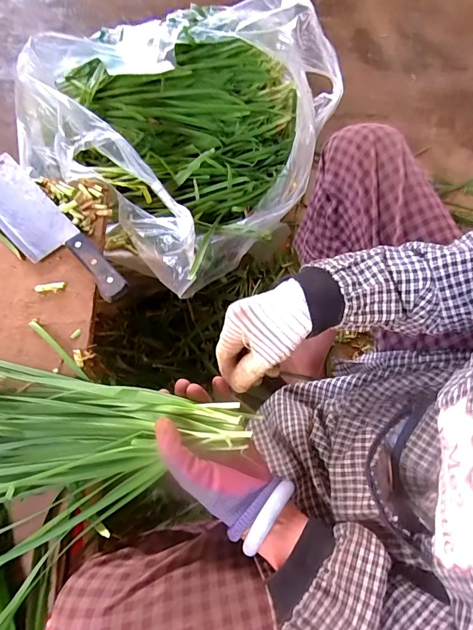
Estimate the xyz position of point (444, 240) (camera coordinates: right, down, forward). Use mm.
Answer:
(248, -88, 472)

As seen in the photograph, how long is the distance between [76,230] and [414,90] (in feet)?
3.763

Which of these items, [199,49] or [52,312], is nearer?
[52,312]

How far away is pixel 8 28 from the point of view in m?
1.285

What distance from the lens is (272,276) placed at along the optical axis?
0.895m

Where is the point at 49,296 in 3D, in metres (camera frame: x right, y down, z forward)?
(-0.218, -0.021, 0.457)

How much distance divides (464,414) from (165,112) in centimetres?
64.5

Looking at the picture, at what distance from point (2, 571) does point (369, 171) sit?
576 millimetres

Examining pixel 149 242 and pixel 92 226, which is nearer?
pixel 92 226

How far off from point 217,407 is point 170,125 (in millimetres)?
525

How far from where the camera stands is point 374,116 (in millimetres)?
1211

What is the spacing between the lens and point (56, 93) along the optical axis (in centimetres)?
49.0

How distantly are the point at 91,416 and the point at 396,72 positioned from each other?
134.7cm

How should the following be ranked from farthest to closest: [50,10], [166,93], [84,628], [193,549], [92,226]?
1. [50,10]
2. [166,93]
3. [92,226]
4. [193,549]
5. [84,628]

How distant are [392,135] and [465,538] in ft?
1.512

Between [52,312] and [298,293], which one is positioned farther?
[52,312]

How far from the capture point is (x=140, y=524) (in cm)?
68.0

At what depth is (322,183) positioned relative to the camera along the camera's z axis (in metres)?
0.547

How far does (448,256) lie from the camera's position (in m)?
0.349

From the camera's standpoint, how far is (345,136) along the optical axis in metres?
0.519

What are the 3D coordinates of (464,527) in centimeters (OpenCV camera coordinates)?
(14.2, 13.3, 23.4)

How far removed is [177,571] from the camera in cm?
31.9

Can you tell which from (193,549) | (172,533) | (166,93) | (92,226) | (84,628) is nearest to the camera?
(84,628)
